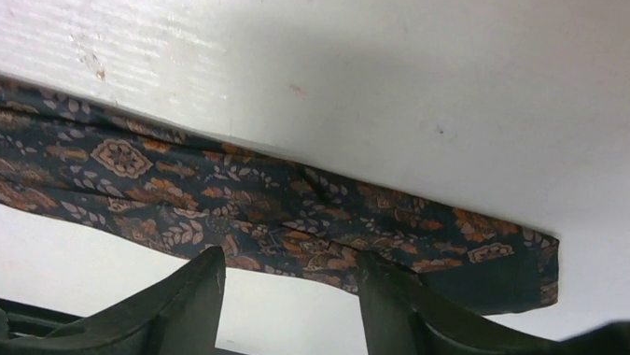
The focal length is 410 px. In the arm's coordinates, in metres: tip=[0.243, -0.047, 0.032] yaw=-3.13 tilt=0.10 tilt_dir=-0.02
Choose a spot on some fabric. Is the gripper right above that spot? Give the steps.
Fabric: pixel (14, 145)
Where the gripper would land: (294, 225)
Offset right in the image ~ -0.093 m
Offset up in the image ~ 0.036 m
Image right, in the arm's axes = (cos(yaw), sin(yaw)) = (cos(-3.13), sin(-3.13)) = (-1.000, -0.012)
Image up, in the arm's axes = (-sin(yaw), cos(yaw)) = (0.012, -1.000)
Move = offset right * image right + offset up * image up = -0.093 * (-1.000, -0.012) + 0.036 * (0.012, -1.000) = (0.093, -0.035) m
New position = tip + move = (0.243, -0.047) + (0.093, -0.035) = (0.336, -0.082) m
Length of the move = sqrt(0.093**2 + (-0.035)**2) = 0.099 m
Lined up (within 0.02 m)? 0.099 >= 0.02, so no
